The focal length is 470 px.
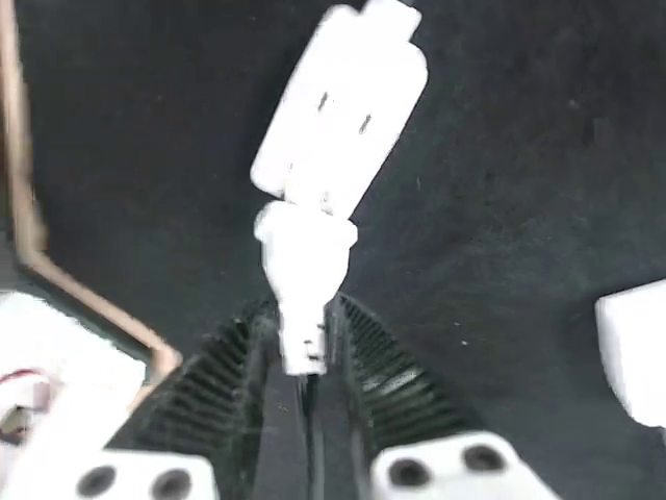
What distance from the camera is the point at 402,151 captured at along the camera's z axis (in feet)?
0.469

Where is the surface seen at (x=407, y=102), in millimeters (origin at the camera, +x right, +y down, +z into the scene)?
(21, -38, 127)

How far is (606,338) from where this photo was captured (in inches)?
6.62

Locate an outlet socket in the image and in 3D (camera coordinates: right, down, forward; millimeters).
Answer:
(344, 100), at (5, -38, 125)

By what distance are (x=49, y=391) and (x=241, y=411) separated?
0.356ft

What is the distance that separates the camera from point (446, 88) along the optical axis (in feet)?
0.439

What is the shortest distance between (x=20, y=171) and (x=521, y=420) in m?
0.206

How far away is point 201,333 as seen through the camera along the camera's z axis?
0.179 metres

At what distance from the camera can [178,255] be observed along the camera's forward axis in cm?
16.3

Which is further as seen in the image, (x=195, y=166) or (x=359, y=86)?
(x=195, y=166)

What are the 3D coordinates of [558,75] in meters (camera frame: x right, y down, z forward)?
(0.064, -0.047, 0.131)

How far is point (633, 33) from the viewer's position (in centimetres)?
12.6

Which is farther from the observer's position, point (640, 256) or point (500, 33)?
point (640, 256)

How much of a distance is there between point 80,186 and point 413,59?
0.110 meters

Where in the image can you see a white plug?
(304, 267)

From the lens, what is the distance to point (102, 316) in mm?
174

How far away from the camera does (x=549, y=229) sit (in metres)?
0.154

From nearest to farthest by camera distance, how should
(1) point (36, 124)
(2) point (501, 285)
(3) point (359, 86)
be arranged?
(3) point (359, 86), (1) point (36, 124), (2) point (501, 285)
